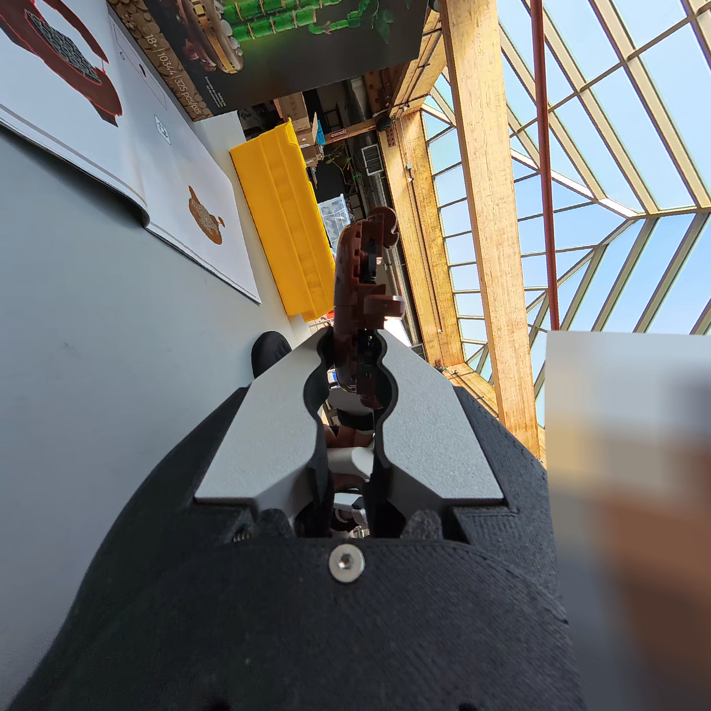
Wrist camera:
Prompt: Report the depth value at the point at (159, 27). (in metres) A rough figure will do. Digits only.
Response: 0.25

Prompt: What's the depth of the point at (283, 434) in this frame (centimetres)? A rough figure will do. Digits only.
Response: 8

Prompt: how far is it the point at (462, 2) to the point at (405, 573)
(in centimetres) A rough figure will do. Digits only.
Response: 541

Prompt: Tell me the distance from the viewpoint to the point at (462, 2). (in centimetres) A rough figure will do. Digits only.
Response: 341

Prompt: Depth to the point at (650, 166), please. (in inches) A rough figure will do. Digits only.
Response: 181

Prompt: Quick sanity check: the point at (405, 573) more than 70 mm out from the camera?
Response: no

